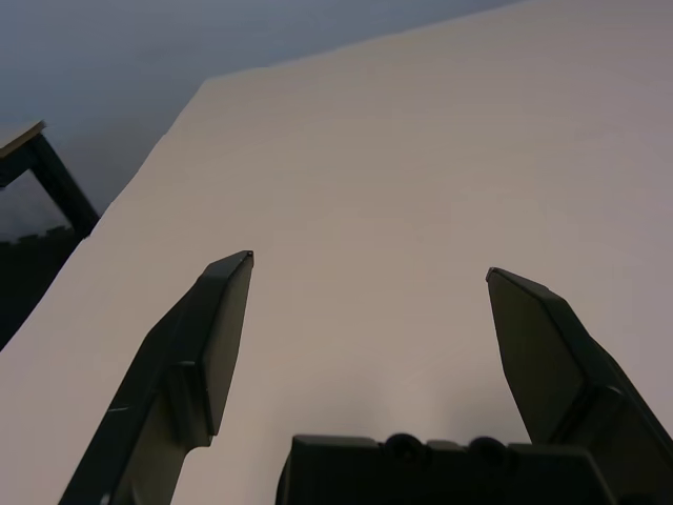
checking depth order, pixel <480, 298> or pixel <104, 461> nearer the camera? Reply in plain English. Pixel <104, 461>, it seems.
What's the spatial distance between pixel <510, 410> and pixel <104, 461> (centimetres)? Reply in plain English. Approximately 17.4 centimeters.
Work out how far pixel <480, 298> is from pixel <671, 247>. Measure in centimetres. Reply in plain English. I'd say 11.1 centimeters.
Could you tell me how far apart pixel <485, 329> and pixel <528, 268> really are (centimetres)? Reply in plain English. It's about 5.4 centimeters.
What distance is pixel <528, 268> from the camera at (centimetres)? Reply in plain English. Roughly 24.7 centimeters.
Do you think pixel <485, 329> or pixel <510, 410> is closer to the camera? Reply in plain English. The closer one is pixel <510, 410>.
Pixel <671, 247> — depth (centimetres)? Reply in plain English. Around 23.3 centimeters.
